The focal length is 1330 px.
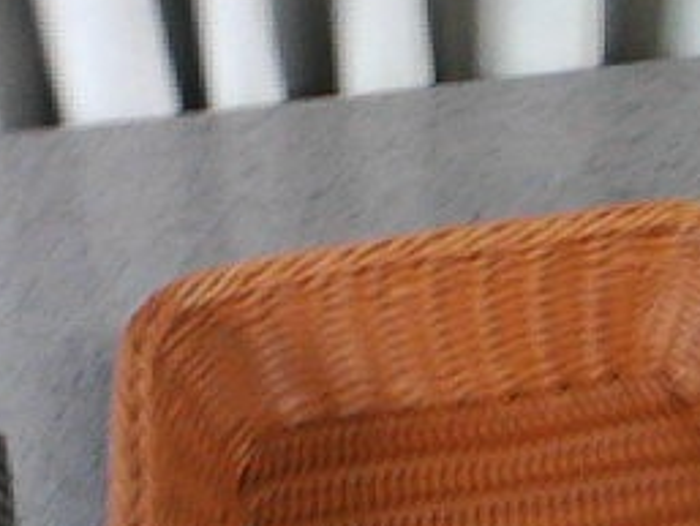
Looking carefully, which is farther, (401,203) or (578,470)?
(401,203)

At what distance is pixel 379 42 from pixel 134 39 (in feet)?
0.420

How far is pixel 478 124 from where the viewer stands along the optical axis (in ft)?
2.249

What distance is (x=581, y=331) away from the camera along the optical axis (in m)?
0.518

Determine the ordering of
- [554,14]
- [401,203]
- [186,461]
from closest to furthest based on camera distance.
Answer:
[186,461]
[401,203]
[554,14]

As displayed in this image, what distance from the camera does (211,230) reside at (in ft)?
2.089

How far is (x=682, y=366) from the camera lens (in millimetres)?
514

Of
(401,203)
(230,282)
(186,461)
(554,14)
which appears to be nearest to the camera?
(186,461)

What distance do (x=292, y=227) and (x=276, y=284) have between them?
133mm

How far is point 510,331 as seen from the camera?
0.517 metres

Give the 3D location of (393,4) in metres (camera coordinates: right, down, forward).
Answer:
(0.023, -0.136, 0.694)

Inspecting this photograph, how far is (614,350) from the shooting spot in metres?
0.521

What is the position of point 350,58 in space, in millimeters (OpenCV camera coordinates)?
(0, -111, 718)

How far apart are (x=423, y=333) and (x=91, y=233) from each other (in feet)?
0.660

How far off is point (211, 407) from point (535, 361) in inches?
4.92

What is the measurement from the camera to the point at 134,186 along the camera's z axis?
0.668 m

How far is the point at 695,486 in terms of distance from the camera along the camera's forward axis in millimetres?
477

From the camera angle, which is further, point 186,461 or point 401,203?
point 401,203

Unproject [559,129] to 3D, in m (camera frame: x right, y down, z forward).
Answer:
(0.107, -0.068, 0.675)

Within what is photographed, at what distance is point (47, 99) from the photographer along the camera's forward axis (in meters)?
0.745

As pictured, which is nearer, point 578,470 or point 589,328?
point 578,470

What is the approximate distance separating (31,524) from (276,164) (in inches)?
9.03

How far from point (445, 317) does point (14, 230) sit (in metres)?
0.241
